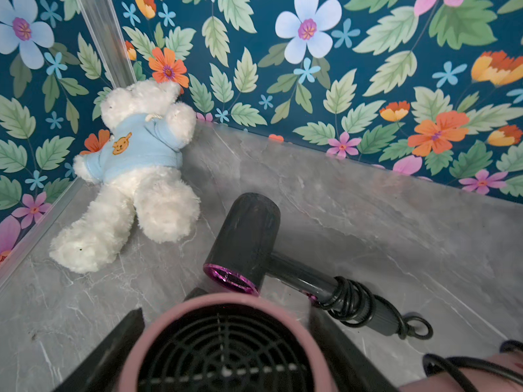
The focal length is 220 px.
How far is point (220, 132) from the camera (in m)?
0.459
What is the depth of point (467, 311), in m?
0.295
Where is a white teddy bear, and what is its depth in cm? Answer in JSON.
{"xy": [135, 165], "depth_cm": 29.7}
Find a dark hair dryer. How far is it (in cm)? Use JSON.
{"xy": [242, 257], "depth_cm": 25.2}
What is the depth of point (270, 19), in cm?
32.3
